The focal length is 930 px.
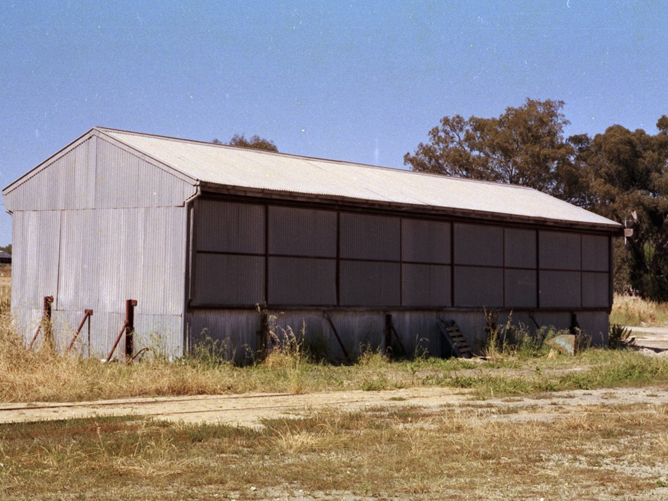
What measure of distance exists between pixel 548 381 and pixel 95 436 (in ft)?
36.3

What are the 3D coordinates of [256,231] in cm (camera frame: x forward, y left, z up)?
(2274, 189, 47)

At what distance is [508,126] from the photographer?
67489 millimetres

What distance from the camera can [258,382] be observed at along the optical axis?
18.5 m

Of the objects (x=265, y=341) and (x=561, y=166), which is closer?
(x=265, y=341)

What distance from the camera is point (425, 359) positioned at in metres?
25.7

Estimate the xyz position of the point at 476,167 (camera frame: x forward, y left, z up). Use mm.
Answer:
(67642, -10379, 6051)

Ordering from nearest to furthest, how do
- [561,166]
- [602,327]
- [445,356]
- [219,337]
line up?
[219,337] → [445,356] → [602,327] → [561,166]

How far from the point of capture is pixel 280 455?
10778 mm

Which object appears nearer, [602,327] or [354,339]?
[354,339]

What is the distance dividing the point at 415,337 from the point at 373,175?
6670 millimetres

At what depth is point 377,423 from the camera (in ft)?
43.8

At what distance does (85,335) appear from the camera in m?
23.3

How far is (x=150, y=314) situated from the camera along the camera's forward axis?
21841 millimetres

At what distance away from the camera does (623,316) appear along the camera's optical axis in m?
49.4

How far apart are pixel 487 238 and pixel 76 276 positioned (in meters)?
12.5

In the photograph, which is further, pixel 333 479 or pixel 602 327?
pixel 602 327

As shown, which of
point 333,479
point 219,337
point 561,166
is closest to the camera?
point 333,479

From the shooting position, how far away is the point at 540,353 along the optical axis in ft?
91.2

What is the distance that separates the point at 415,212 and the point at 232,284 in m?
6.74

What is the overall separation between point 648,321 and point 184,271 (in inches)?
1416

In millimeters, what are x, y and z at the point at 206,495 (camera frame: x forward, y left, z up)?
(8506, 1170, -2256)

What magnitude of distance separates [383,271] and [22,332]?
988 cm
